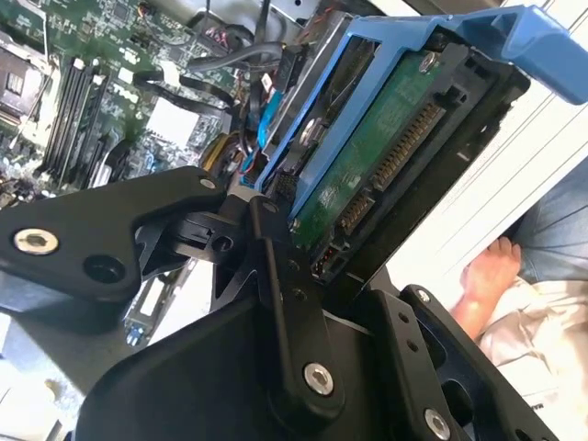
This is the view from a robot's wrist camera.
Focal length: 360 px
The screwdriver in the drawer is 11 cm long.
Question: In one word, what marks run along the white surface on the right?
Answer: Lines

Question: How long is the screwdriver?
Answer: 11 cm

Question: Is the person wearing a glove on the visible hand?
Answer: No, the visible hand is bare.

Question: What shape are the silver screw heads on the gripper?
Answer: The screw heads are round.

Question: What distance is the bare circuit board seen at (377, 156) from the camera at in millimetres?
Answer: Roughly 101 mm

